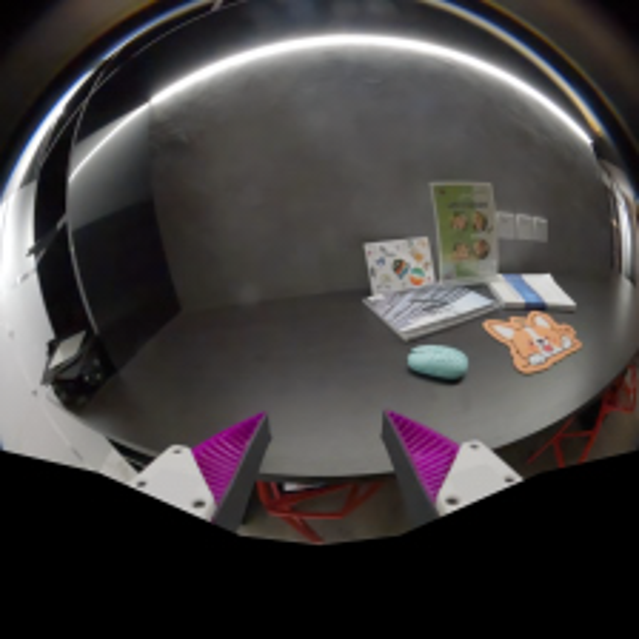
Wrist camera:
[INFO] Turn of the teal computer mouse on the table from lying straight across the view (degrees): 31
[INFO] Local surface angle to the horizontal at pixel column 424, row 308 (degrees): 1
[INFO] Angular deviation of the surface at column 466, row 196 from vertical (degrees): 0
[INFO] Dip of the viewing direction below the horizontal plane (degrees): 26
